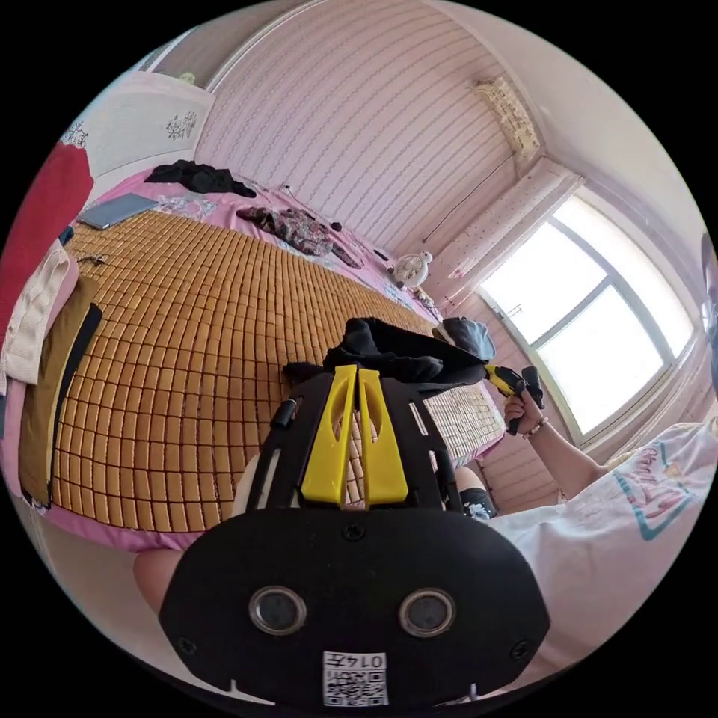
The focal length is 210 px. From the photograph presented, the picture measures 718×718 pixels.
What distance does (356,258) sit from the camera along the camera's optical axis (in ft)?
3.917

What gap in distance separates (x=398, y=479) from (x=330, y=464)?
2.4 centimetres

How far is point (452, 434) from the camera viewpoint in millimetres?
700

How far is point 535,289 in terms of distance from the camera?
1581 mm

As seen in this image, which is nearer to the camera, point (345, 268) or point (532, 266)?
point (345, 268)

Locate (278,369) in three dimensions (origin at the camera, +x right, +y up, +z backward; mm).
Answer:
(-173, -8, -412)

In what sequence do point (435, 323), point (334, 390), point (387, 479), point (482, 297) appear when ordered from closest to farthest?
point (387, 479)
point (334, 390)
point (435, 323)
point (482, 297)

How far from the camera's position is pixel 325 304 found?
67.3 centimetres

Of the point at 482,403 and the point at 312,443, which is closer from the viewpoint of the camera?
the point at 312,443

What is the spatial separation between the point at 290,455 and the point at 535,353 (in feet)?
7.316

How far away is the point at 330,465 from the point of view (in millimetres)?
68

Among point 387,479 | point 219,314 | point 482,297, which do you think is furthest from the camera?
point 482,297

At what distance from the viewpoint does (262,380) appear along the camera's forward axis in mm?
373

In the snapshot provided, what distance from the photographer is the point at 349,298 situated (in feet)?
2.636

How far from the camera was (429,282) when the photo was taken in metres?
2.260

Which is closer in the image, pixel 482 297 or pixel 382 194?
pixel 382 194

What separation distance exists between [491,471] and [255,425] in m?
2.165

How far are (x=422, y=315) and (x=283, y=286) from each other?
38.02 inches

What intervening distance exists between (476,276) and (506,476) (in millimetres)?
1933

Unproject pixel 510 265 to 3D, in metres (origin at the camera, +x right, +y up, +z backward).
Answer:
(1.540, 1.042, -1.737)

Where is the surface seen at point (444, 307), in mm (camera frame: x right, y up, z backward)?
(849, 611, -2051)

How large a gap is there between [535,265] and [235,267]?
2447mm

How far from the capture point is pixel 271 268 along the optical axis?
0.597m
